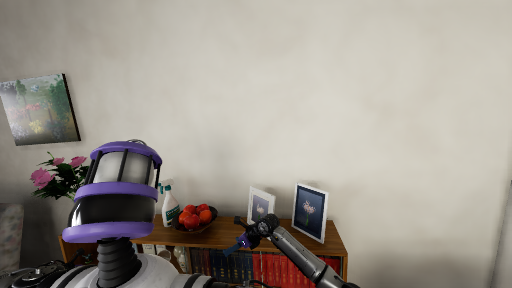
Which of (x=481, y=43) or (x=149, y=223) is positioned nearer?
(x=149, y=223)

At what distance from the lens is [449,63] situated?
0.827 m

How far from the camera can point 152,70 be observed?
3.388 ft

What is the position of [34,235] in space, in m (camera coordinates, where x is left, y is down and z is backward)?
(1.715, 0.709, -1.398)

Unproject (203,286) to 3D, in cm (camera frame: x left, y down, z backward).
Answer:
(11.1, 30.1, -38.1)

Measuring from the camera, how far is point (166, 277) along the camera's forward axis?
39.0 cm

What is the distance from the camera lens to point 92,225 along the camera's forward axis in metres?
0.310

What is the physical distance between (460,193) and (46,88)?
2436 mm

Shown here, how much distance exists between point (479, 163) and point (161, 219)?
173.0 centimetres

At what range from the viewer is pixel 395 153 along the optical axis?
927 millimetres

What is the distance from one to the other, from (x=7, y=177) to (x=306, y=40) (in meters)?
2.261

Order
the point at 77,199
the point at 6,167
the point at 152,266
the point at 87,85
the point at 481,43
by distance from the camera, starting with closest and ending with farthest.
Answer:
the point at 77,199, the point at 152,266, the point at 481,43, the point at 87,85, the point at 6,167

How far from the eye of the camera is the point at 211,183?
1105mm

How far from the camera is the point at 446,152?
2.929 feet

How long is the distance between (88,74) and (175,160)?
29.01 inches

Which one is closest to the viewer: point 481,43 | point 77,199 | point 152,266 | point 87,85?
point 77,199

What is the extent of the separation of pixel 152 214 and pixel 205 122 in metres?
0.709

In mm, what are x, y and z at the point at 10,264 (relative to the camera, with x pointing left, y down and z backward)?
(1436, 705, -1056)

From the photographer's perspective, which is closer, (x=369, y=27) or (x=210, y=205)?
(x=369, y=27)

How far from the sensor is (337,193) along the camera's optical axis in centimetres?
100.5

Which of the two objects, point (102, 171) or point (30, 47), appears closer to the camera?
point (102, 171)

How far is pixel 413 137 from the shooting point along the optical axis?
0.902 metres

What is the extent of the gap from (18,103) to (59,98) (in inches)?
12.91
